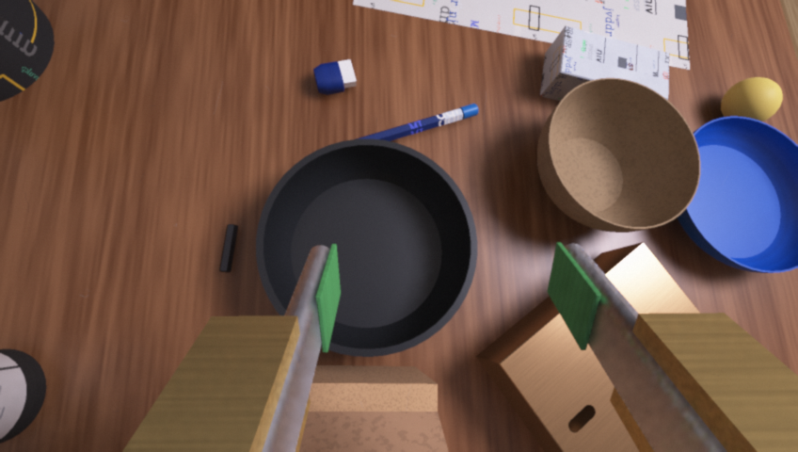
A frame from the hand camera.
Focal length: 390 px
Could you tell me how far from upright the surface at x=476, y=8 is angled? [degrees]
Around 90°
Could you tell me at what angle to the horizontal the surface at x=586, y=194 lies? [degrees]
Around 0°
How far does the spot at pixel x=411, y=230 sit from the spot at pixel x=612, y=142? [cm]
Around 17.6 centimeters
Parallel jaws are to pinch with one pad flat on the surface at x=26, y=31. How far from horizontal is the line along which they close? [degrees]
Around 1°
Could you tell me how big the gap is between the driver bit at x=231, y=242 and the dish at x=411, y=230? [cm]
Around 2.9 centimeters
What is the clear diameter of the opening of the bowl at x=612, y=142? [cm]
Around 10.5 centimeters
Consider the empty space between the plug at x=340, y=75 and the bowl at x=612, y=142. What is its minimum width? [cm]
Around 13.8 centimeters
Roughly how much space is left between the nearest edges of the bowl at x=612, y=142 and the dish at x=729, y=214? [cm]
Around 0.7 centimeters
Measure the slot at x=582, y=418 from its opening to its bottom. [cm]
Around 1.3 centimeters
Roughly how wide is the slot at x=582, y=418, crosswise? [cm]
Around 0.7 centimeters
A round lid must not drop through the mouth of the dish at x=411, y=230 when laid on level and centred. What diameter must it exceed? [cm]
Around 12.4 centimeters
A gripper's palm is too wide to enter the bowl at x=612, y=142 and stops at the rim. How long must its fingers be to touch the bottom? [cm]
Around 4.6 centimeters
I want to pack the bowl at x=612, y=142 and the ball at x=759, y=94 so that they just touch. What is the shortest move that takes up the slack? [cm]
Around 8.6 centimeters
